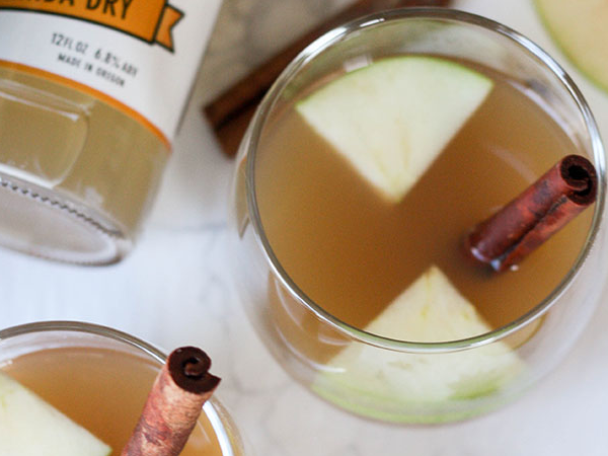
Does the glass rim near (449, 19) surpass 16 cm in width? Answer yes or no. no
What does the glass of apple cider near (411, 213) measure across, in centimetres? 9.0 cm
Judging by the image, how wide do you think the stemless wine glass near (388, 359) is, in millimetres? 99 mm
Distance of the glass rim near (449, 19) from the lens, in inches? 14.1 in
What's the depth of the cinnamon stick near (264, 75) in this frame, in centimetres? 40.8 cm
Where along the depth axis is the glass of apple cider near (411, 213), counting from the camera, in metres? 0.367 m
